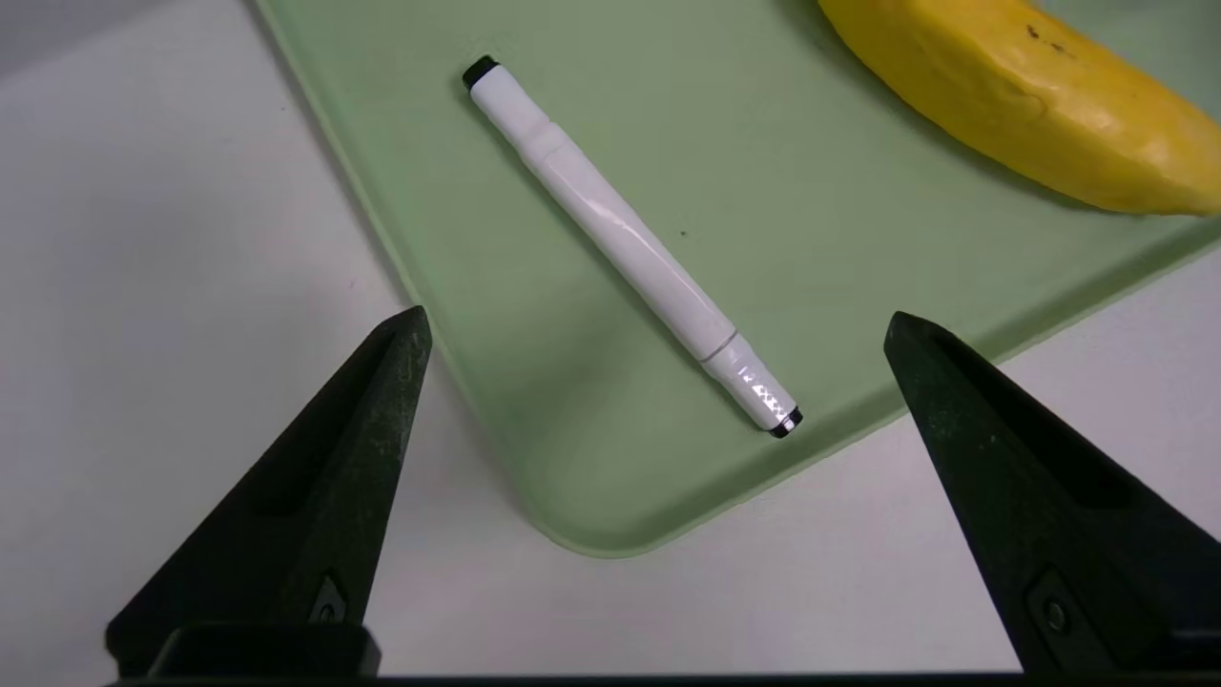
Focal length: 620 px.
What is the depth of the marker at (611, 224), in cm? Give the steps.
Real span ~ 15.6 cm
Opposite edges: (473, 65), (791, 431)
Apparent span = sqrt((791 - 473)**2 + (431 - 65)**2) = 485 px
Depth = focal length * real span / apparent span = 620 * 15.6 / 485 = 19.9 cm
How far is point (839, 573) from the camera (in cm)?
21.9
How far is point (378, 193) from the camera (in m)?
0.20
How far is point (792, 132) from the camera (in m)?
0.21
